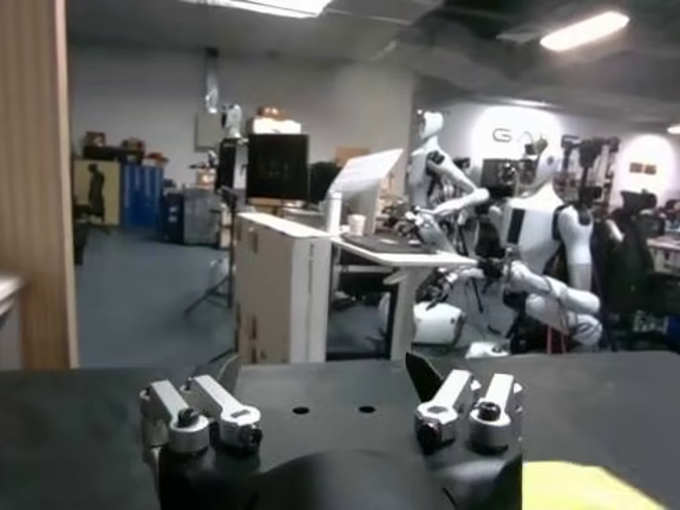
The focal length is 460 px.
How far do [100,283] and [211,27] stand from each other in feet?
13.790

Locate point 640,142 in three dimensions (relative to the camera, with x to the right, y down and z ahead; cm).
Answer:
(387.5, -145.8, 614.8)

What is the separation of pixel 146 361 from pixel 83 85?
5.797 m

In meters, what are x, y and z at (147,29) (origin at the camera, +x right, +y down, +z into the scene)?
(-2.769, -3.229, 6.319)

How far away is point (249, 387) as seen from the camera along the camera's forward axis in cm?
52.8

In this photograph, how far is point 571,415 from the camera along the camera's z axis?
1.787 ft

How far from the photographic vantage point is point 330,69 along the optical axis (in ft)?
22.629

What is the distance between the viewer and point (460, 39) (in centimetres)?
654.7

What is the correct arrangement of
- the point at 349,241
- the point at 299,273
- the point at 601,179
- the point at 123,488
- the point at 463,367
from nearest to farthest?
1. the point at 123,488
2. the point at 463,367
3. the point at 299,273
4. the point at 349,241
5. the point at 601,179

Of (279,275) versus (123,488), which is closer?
(123,488)

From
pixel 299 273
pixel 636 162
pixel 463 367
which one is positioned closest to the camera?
pixel 463 367

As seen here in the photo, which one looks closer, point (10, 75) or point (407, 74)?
point (10, 75)

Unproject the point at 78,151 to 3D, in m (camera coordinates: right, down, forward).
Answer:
(-3.994, -1.571, 6.631)

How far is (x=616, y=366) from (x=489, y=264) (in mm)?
1052

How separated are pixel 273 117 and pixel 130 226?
2824 millimetres

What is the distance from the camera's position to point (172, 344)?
268.9cm

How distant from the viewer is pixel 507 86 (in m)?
6.535

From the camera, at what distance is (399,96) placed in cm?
697.9

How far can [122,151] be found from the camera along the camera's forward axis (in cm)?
676.4

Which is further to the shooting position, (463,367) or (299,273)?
(299,273)

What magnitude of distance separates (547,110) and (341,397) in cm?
699.6

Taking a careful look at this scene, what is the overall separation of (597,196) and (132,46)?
21.723 feet

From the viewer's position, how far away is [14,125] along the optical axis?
3.106 feet
